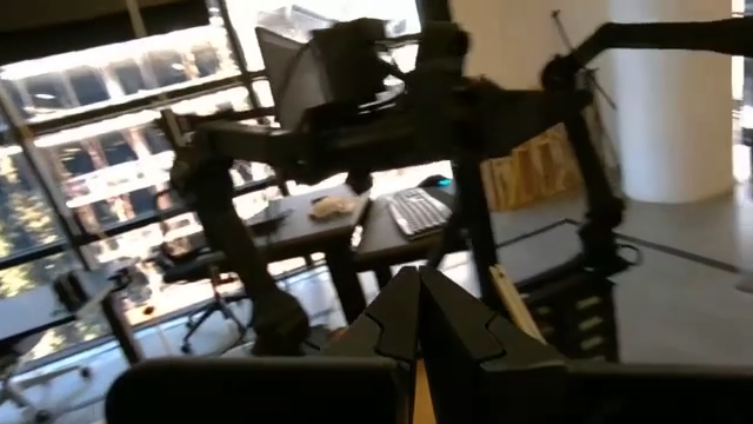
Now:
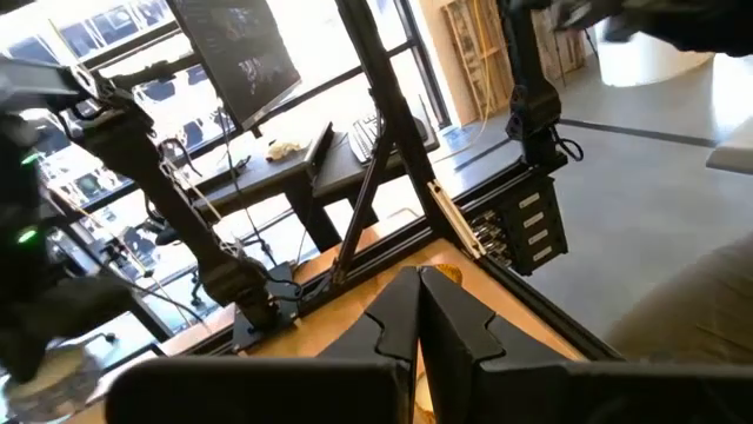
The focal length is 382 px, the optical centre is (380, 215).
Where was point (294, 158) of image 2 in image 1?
[339, 219]
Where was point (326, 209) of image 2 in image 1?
[359, 276]
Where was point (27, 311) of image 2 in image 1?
moved
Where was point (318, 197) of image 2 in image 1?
[359, 262]
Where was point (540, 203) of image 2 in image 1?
[600, 306]
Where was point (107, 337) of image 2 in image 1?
[82, 371]
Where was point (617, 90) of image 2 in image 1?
[641, 205]
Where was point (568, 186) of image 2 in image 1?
hidden
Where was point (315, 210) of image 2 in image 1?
[349, 275]
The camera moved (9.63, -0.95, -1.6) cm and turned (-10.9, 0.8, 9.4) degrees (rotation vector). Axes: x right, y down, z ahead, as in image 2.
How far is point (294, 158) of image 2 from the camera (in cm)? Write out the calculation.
Same point in image 1: (339, 219)
Lens distortion: small
Without the rotation = (339, 219) rotated by (10.9, -0.8, -9.4) degrees = (328, 153)
Disparity in x = 328 − 294 = 34 px
Pixels from centre = 328 − 380 = -52 px
Depth = (focal length × move right − pixels from centre × move ahead) / disparity = (382 × 9.63 − (-52) × (-1.6)) / 34 = (3678.66 − 83.2) / 34 = 3595.46 / 34 = 105.7 cm
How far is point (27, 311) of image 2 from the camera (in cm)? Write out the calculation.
Same point in image 1: it moved, so can't triangulate
Depth by eye ≈ 30.7 cm
